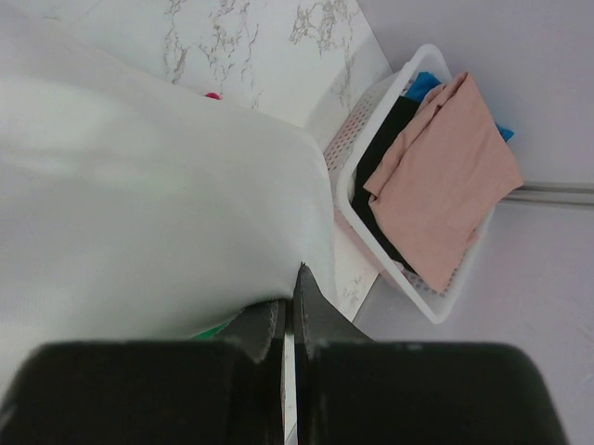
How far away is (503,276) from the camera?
568 mm

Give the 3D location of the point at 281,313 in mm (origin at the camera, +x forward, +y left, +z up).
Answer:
(95, 4, -24)

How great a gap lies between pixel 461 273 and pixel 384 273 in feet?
0.434

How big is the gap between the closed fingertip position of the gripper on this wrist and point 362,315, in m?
0.527

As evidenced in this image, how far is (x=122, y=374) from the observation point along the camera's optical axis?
3.2 centimetres

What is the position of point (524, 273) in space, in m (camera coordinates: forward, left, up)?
(0.549, -0.351, -0.077)

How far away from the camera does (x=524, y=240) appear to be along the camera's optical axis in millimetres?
581

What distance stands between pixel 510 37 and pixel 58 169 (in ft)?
1.645

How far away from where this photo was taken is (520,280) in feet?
1.799

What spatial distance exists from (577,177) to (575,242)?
0.332 ft

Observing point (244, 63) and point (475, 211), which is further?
point (475, 211)

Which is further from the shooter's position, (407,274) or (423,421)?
(407,274)

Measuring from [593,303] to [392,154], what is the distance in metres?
0.335

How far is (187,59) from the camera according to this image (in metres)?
0.370

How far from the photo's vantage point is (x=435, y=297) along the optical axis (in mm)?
589

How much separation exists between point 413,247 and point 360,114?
19.5cm

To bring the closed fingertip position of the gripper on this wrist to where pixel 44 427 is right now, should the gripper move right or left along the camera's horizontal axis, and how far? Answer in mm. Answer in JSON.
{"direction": "left", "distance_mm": 19}

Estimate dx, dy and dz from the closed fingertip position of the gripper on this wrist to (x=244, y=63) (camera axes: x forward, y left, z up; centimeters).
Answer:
(26.1, 5.6, 20.2)

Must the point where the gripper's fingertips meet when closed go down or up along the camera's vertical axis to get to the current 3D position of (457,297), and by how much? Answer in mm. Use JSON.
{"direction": "down", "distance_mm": 100}

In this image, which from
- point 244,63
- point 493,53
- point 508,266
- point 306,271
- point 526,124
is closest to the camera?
point 306,271

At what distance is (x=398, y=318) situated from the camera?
2.064 feet

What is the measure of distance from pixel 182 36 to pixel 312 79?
0.175 metres

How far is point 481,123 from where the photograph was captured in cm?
48.5

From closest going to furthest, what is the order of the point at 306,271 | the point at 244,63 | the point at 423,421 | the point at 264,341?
the point at 423,421
the point at 264,341
the point at 306,271
the point at 244,63

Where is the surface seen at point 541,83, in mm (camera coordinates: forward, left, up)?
(462, -317, 180)

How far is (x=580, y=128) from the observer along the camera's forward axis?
0.484m

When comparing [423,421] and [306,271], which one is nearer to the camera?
[423,421]
